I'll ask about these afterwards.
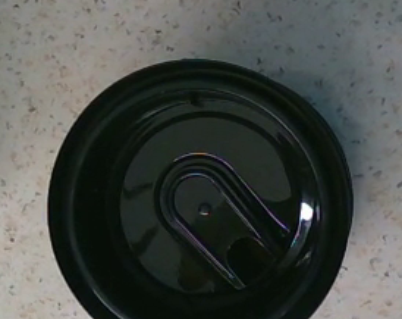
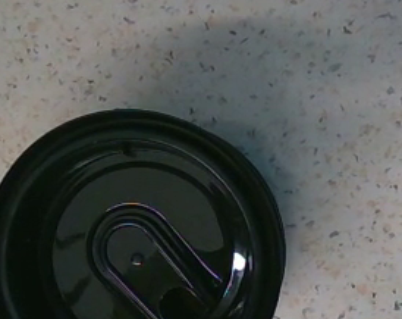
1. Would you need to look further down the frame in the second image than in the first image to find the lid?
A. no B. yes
B
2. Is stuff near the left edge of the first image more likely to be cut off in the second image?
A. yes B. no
A
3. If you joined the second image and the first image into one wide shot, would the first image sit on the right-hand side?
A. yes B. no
B
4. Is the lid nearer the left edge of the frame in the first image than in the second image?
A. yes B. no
B
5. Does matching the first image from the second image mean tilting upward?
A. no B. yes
A
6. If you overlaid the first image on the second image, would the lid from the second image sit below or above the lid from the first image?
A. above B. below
B
